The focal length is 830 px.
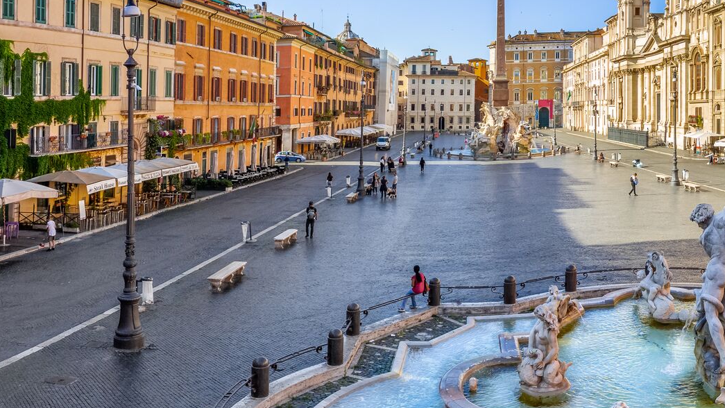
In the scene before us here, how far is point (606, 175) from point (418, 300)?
40.0 metres

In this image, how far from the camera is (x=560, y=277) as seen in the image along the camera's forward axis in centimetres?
2001

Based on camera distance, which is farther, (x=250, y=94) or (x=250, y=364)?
(x=250, y=94)

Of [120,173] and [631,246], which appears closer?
[631,246]

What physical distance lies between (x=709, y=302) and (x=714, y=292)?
0.17 m

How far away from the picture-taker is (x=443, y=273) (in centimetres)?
2240

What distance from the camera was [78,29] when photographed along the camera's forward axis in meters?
35.8

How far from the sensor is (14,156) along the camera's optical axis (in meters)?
32.3

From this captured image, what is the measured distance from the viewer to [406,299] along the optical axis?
18.2 m

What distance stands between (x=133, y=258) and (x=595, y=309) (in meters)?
9.15

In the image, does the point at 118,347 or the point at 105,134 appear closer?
the point at 118,347

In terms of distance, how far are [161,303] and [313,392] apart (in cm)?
768

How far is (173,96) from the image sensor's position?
4403 centimetres

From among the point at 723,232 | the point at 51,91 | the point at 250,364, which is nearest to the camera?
the point at 723,232

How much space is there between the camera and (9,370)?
15023 mm

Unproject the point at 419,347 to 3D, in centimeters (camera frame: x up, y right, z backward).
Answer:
(-255, 105, -1494)

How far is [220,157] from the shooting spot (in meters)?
51.7

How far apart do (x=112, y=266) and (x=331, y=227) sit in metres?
9.56

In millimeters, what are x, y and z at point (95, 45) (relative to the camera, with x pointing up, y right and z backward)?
(6758, -11138, -37231)

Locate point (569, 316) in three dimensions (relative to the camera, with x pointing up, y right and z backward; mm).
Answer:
(-2169, 3974, -15678)

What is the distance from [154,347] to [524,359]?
7.27m

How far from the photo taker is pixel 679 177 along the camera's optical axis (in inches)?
1830

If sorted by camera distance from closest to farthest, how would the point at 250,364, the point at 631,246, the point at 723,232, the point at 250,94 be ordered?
the point at 723,232, the point at 250,364, the point at 631,246, the point at 250,94
